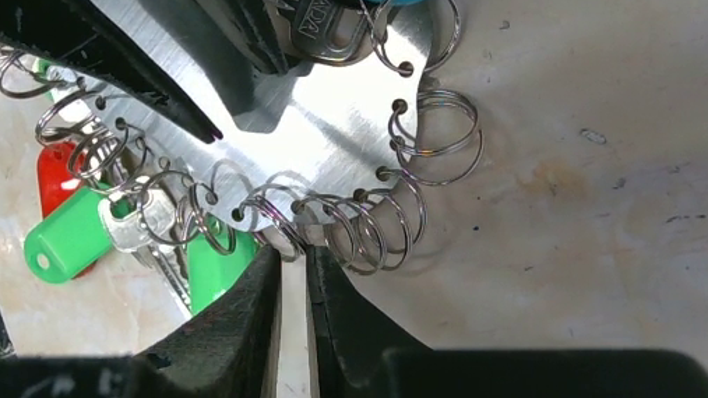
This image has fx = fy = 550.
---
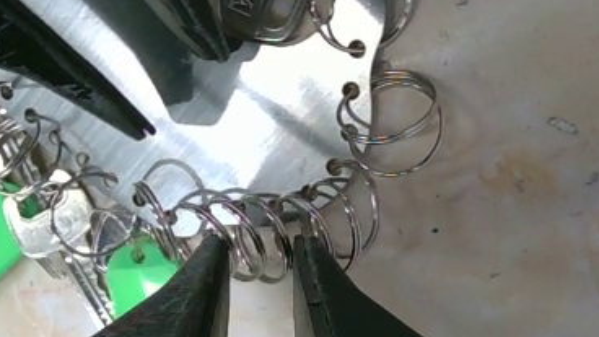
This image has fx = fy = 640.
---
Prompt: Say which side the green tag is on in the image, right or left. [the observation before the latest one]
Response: left

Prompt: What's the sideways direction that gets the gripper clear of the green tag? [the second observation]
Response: right

